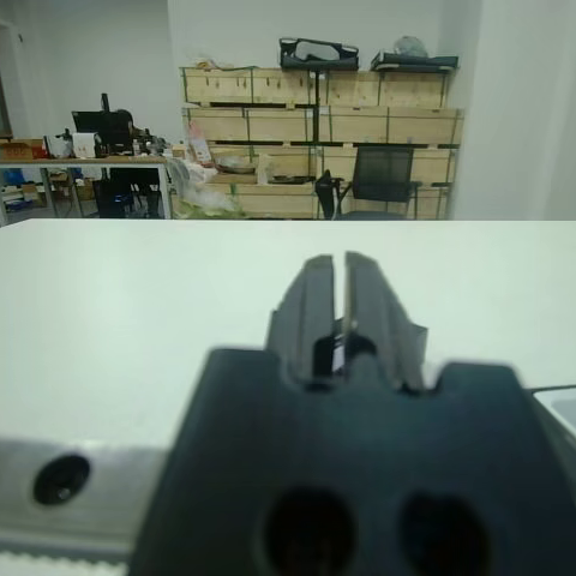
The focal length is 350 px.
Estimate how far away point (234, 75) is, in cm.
245.7
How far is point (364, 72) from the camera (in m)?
2.468
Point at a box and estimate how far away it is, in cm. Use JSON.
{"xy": [29, 149], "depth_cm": 271.7}
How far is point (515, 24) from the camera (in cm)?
215.9
